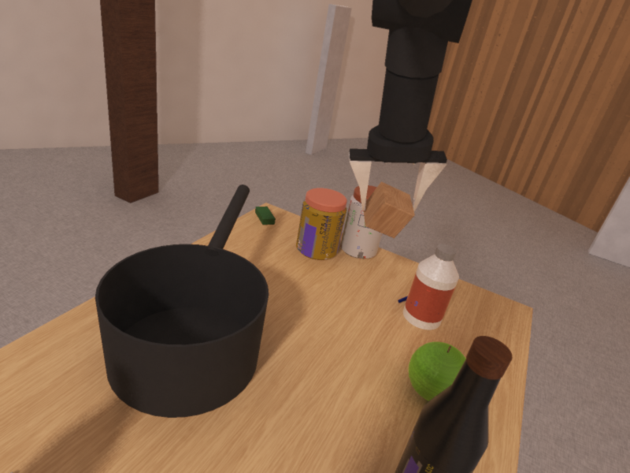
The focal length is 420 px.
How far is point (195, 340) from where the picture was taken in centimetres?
59.4

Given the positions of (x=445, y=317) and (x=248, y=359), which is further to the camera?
(x=445, y=317)

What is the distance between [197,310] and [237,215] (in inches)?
6.26

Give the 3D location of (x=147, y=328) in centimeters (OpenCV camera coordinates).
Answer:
(-23.6, 13.0, 59.9)

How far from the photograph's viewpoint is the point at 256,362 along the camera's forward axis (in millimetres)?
557

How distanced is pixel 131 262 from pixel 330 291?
0.34 m

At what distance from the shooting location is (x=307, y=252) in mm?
825

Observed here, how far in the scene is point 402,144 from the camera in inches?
18.72

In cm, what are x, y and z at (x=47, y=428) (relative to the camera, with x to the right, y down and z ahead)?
(-28.7, 20.6, 45.6)

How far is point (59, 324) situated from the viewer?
58.4 cm

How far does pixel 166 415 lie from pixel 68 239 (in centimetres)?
172.0

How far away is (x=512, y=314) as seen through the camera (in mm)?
783

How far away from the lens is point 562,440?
1.40m

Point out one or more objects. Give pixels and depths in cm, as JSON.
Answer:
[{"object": "bottle", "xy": [458, 415], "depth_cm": 34.7}, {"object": "block", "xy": [388, 210], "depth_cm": 53.9}, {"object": "jar", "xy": [321, 223], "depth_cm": 78.8}]

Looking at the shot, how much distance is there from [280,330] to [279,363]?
66mm

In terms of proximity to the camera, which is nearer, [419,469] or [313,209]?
[419,469]

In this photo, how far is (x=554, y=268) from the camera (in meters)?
2.44

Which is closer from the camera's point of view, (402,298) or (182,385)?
(182,385)
